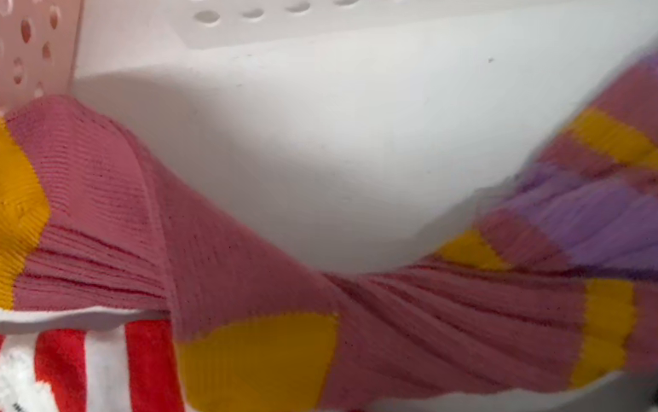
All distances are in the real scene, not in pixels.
- distance between the spot at (469, 337) and the spot at (7, 339): 143 millimeters
- distance between the spot at (511, 137) and the spot at (620, 41): 40 millimeters
- distance between the spot at (596, 231) and the spot at (483, 62): 61 millimeters
- closer to camera (the spot at (620, 41) vs the spot at (7, 339)): the spot at (7, 339)
- camera range to the spot at (469, 337): 160 millimeters
- range to the spot at (20, 294): 180 millimeters
- lens-to-spot at (596, 231) distance: 173 millimeters
